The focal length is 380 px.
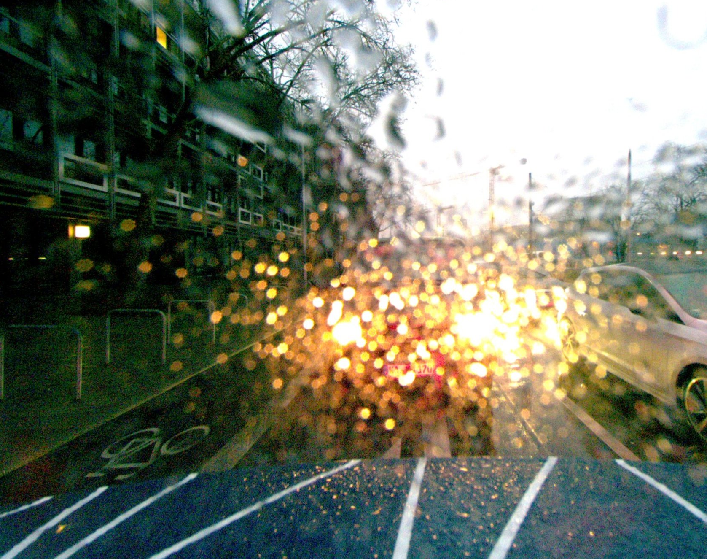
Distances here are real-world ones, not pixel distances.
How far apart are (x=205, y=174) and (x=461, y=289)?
23.5 meters

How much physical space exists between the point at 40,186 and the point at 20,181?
0.73 metres

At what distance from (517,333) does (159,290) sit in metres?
19.7

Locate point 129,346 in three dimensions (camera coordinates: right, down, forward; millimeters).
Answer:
(-4341, 1320, 8826)

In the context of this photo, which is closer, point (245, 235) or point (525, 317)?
point (525, 317)

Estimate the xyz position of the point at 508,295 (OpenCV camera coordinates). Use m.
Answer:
(4.12, 0.41, 9.49)

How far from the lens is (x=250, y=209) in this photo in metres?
32.8

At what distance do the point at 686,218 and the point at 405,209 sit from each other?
41186 mm

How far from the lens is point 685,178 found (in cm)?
4601

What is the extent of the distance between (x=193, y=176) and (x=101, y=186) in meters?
9.48

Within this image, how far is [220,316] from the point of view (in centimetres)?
1310

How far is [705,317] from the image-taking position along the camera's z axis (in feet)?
12.2

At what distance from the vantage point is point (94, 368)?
23.5 feet

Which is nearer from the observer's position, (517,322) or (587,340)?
(587,340)

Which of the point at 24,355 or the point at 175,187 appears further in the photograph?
the point at 175,187

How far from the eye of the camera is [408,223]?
6184 centimetres

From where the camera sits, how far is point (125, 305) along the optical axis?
40.9 ft

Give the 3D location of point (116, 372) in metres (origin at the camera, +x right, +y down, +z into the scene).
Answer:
(-3.55, 1.42, 6.85)

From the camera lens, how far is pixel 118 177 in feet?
61.3

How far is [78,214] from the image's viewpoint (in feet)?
59.8

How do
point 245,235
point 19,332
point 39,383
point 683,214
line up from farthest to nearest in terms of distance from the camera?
point 683,214 → point 245,235 → point 19,332 → point 39,383

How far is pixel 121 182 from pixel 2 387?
1685 cm

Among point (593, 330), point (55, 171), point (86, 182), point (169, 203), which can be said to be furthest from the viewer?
point (169, 203)
